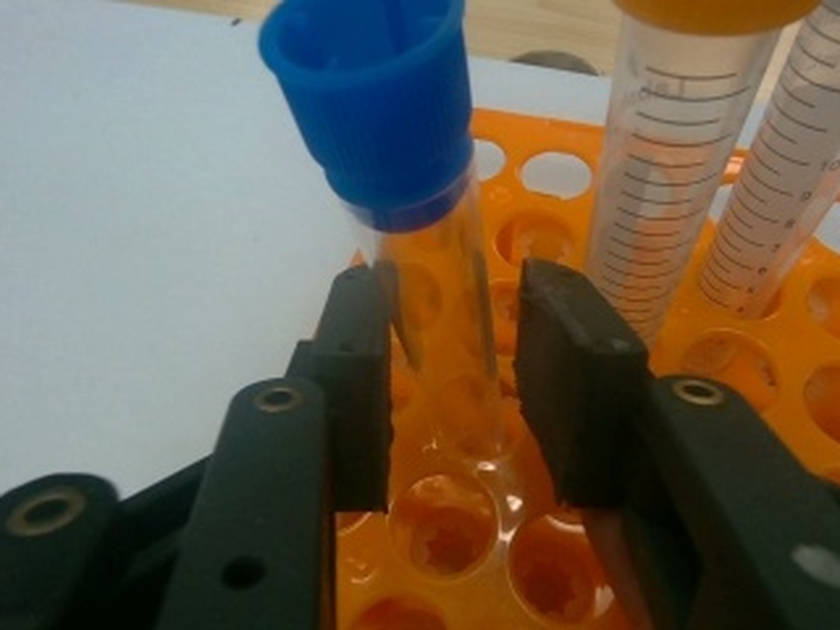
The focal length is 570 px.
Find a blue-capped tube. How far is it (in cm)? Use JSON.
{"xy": [374, 143], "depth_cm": 5.1}
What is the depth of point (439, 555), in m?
0.106
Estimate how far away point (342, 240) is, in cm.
20.3
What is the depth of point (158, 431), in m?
0.171
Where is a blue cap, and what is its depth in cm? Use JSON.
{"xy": [350, 80], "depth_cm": 4.6}
